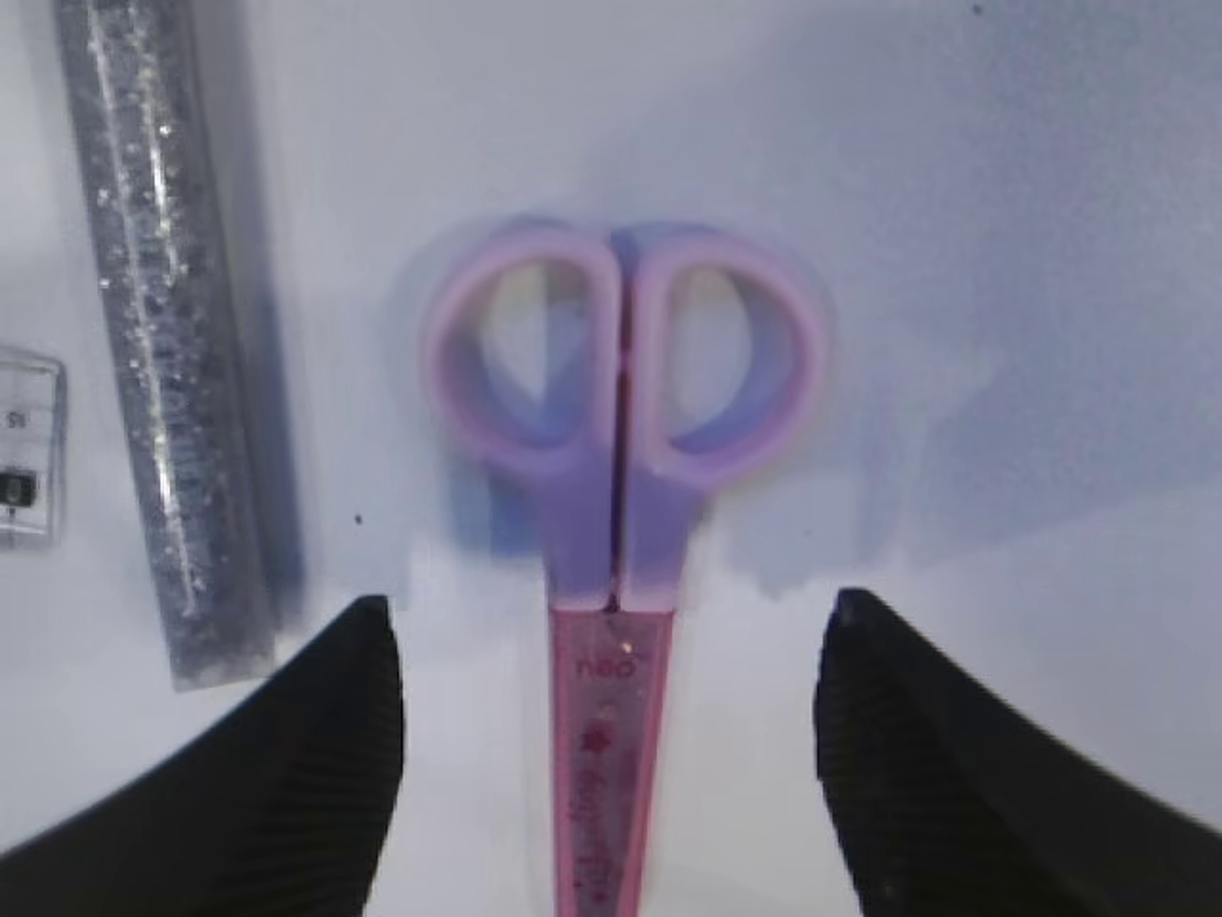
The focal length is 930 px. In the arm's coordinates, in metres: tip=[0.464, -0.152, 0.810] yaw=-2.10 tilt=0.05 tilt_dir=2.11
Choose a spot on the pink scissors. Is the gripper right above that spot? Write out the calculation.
Pink scissors: pixel (617, 488)
Going straight down, the gripper lands at: (606, 560)
Error right in the picture ~ 0.002 m
Error up in the picture ~ 0.009 m
Picture right, in the arm's axes = (cos(yaw), sin(yaw)) = (cos(-2.10), sin(-2.10)) = (-0.505, -0.863)
Picture up, in the arm's axes = (-sin(yaw), cos(yaw)) = (0.863, -0.505)
Move = error right * picture right + error up * picture up = 0.002 * (-0.505, -0.863) + 0.009 * (0.863, -0.505) = (0.007, -0.006) m
Goal = tip + move = (0.464, -0.152) + (0.007, -0.006) = (0.471, -0.158) m
Length of the move = sqrt(0.007**2 + (-0.006)**2) = 0.009 m
Lined up (within 0.02 m)? 0.009 < 0.02, so yes
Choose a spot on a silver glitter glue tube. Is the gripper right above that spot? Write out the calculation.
Silver glitter glue tube: pixel (128, 48)
Going straight down, the gripper lands at: (606, 560)
Error right in the picture ~ -0.054 m
Error up in the picture ~ 0.066 m
Picture right, in the arm's axes = (cos(yaw), sin(yaw)) = (cos(-2.10), sin(-2.10)) = (-0.505, -0.863)
Picture up, in the arm's axes = (-sin(yaw), cos(yaw)) = (0.863, -0.505)
Move = error right * picture right + error up * picture up = -0.054 * (-0.505, -0.863) + 0.066 * (0.863, -0.505) = (0.084, 0.013) m
Goal = tip + move = (0.464, -0.152) + (0.084, 0.013) = (0.548, -0.139) m
Length of the move = sqrt(0.084**2 + 0.013**2) = 0.085 m
Lined up (within 0.02 m)? 0.085 >= 0.02, so no
